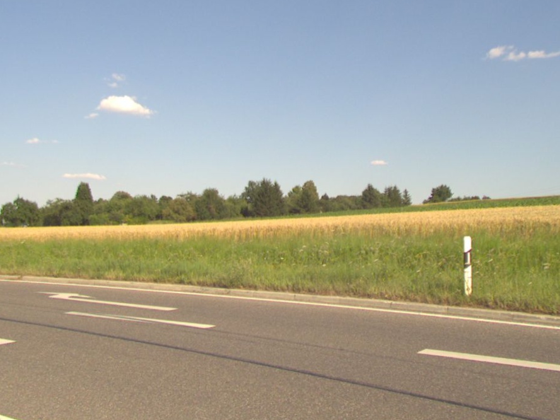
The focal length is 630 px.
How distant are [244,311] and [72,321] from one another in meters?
2.71

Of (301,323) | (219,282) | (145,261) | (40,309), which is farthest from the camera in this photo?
(145,261)

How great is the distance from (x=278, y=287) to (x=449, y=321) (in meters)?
3.92

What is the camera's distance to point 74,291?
14.1m

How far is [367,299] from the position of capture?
10.6m

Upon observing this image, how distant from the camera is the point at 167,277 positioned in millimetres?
14072

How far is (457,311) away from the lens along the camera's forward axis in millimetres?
9317

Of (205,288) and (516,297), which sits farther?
(205,288)

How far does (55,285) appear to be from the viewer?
15778mm

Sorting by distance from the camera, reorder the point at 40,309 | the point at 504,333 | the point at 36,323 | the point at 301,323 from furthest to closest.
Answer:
the point at 40,309
the point at 36,323
the point at 301,323
the point at 504,333

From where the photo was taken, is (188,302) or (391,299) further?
(188,302)

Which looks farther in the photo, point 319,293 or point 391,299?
point 319,293

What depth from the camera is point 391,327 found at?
27.7 feet

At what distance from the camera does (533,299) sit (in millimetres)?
9042

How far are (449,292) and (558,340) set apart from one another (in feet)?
9.52

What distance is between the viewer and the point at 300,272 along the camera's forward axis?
12.9 metres

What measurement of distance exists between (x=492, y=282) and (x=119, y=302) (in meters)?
6.76

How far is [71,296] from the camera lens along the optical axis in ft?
42.8

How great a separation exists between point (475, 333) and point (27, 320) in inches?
263

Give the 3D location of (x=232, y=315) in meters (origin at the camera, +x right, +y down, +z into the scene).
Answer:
(-0.76, 1.62, 9.90)

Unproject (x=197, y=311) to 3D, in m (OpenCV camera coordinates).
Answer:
(-1.38, 1.64, 10.35)

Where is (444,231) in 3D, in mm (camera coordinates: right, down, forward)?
(5137, 671, 19805)

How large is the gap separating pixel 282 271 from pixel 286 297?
3889 millimetres
